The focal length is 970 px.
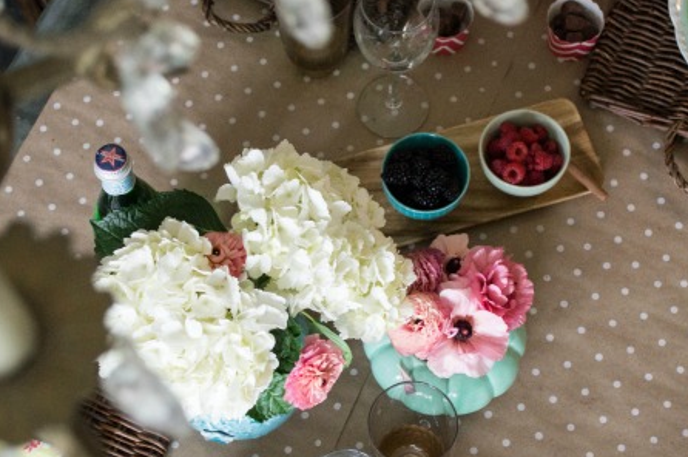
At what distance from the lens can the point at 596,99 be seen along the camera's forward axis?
121 centimetres

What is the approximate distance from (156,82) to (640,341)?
3.09ft

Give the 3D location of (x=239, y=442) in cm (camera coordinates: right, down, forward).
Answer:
(-12, 24, 109)

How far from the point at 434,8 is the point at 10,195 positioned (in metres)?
0.57

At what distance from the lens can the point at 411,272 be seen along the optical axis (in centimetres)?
93

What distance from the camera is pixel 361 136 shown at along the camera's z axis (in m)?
1.24

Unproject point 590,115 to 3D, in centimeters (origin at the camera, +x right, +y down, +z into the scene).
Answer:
(31, -14, 124)

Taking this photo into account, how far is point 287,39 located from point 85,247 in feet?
1.18

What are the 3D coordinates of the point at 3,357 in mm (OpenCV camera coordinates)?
(-118, 45, 335)

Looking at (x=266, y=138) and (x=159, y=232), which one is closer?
(x=159, y=232)

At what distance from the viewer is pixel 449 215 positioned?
1.17 m

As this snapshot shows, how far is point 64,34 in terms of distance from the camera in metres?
0.32

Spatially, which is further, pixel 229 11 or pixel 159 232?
pixel 229 11

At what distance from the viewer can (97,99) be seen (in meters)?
1.26

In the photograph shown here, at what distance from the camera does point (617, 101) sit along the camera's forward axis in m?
1.21

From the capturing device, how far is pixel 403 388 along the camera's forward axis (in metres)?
1.02

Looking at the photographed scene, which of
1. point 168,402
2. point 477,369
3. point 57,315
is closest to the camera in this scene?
point 168,402

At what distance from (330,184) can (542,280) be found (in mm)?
365

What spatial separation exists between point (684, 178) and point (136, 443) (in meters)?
0.72

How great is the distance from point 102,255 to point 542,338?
51 centimetres

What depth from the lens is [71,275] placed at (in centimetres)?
38

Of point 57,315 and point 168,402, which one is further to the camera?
point 57,315

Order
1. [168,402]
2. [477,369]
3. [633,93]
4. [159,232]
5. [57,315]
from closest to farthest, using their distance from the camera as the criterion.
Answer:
[168,402] < [57,315] < [159,232] < [477,369] < [633,93]
